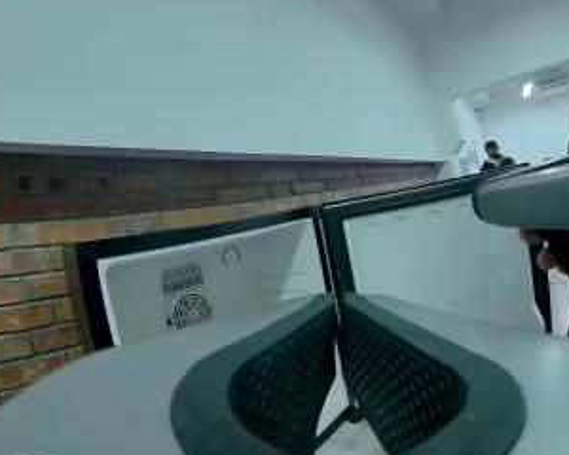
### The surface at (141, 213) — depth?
Roughly 28.7 in from the viewpoint.

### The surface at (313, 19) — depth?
Roughly 44.8 in from the viewpoint.

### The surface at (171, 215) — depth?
Roughly 31.1 in from the viewpoint.

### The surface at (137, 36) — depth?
Roughly 22.8 in from the viewpoint.

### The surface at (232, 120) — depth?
Roughly 31.1 in from the viewpoint.

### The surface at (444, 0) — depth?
Roughly 82.2 in from the viewpoint.

